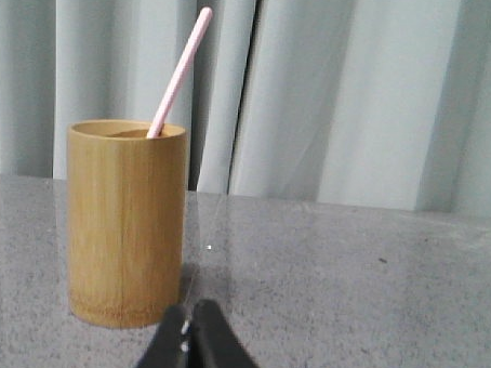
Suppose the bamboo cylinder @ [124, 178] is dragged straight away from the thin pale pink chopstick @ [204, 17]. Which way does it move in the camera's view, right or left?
Left.
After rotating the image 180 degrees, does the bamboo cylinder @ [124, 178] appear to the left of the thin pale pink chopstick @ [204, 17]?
No.
